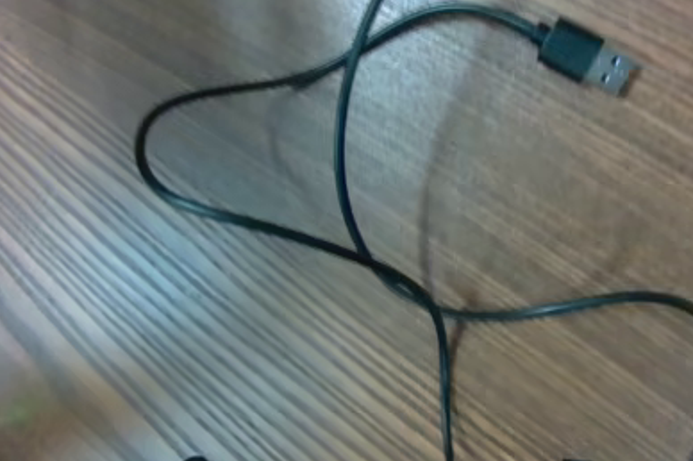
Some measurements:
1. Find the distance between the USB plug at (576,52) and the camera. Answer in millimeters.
Maybe 193 mm.
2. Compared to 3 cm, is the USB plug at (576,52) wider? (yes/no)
No
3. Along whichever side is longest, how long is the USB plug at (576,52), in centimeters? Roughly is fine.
I'd guess 3 cm.
